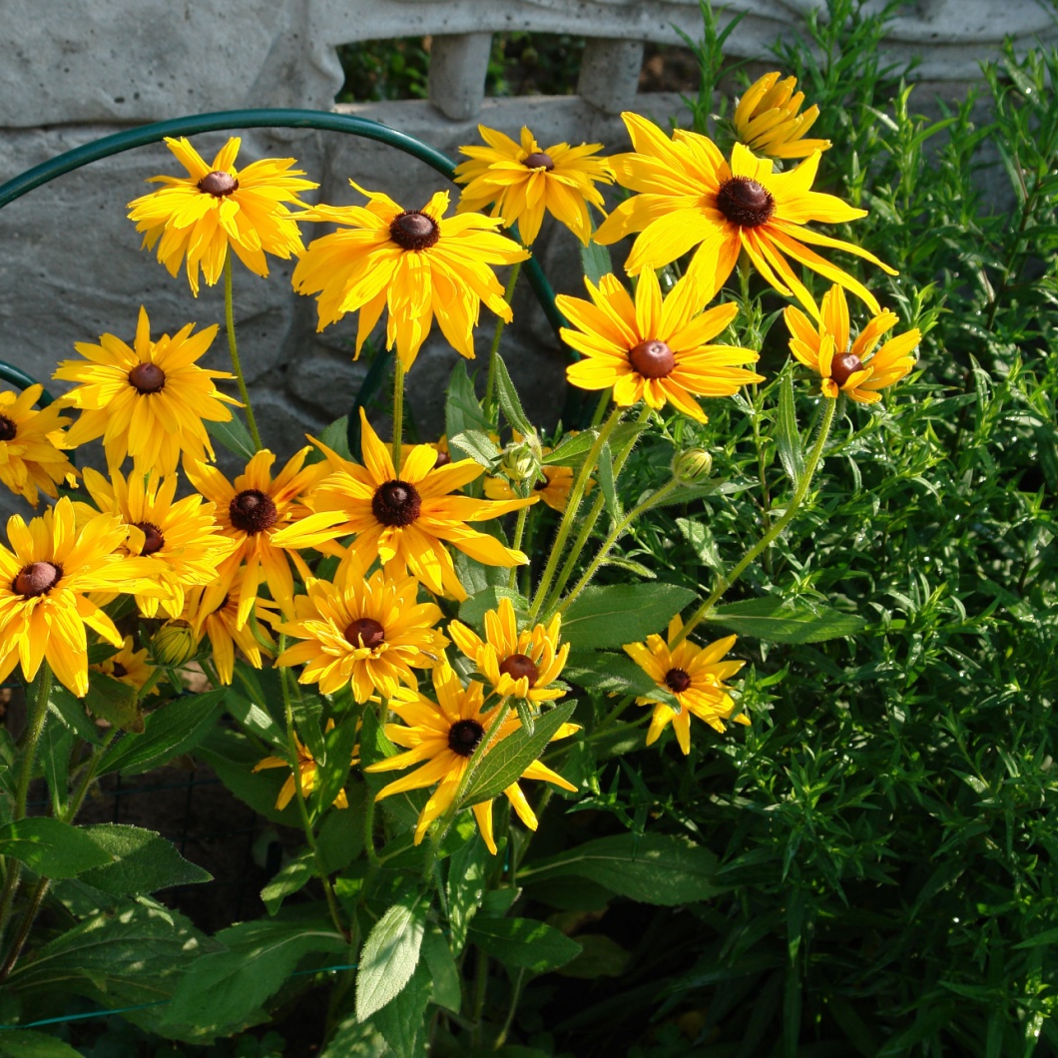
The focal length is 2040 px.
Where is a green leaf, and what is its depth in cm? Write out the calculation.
Location: (639, 868)
Edges: (519, 871), (717, 873)
Span in pixels = √((717 − 519)² + (873 − 871)²) = 198 px
Real span ≈ 11.3 cm
Distance from the camera = focal length × real span ÷ span in pixels = 2040 × 11.3 ÷ 198 = 116.4 cm
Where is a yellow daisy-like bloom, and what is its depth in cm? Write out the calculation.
Location: (727, 213)
Edges: (615, 175), (895, 273)
Span in pixels = √((895 − 615)² + (273 − 175)²) = 297 px
Real span ≈ 13.1 cm
Distance from the camera = focal length × real span ÷ span in pixels = 2040 × 13.1 ÷ 297 = 90.0 cm
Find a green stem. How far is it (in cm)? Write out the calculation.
Location: (771, 531)
Edges: (675, 646), (838, 400)
Span in pixels = √((838 − 675)² + (646 − 400)²) = 295 px
Real span ≈ 13.9 cm
Distance from the camera = focal length × real span ÷ span in pixels = 2040 × 13.9 ÷ 295 = 96.1 cm
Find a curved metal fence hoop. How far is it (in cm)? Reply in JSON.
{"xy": [100, 154], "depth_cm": 113.1}
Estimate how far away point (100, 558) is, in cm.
89.3
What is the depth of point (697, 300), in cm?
89.0
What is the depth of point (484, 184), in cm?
101.4
